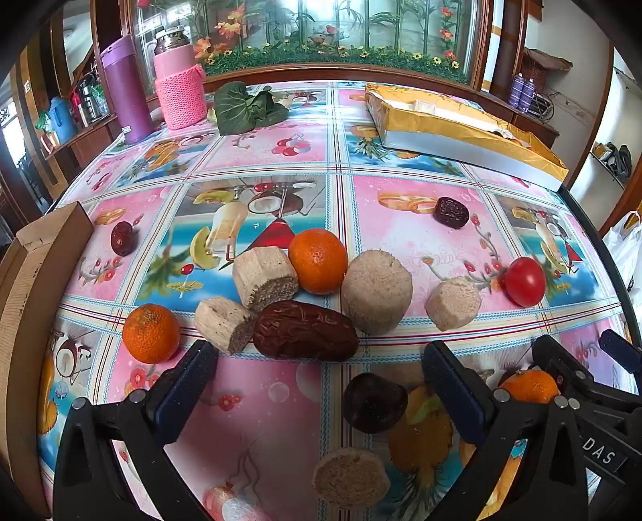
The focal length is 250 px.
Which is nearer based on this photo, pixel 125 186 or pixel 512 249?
pixel 512 249

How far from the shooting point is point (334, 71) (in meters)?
0.853

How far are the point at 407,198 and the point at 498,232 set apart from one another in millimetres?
84

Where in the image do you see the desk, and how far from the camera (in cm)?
(401, 225), 16.4 cm

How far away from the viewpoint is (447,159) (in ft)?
0.759

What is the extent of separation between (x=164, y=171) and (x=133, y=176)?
58 millimetres

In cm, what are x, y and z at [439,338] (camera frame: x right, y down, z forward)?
(6.3, 3.6, 11.6)

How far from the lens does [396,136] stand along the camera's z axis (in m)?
0.215

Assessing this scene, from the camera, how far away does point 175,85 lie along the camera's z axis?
24.8 cm

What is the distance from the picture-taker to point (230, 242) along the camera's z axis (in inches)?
6.09

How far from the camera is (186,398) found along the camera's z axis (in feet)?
0.247

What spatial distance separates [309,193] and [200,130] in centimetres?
25.2

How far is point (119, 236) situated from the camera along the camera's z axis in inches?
5.61

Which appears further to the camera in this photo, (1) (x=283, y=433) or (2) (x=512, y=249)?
(2) (x=512, y=249)

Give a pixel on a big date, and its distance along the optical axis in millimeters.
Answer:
[306,330], 96 millimeters

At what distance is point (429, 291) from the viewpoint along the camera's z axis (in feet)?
0.434

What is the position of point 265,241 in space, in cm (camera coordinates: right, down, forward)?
(-3.5, -1.8, 15.5)

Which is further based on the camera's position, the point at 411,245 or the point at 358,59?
the point at 358,59

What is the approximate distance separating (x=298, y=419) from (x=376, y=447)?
0.121 feet

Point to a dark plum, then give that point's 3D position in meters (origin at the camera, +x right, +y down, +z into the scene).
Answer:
(373,402), at (0.020, 0.049, 0.081)
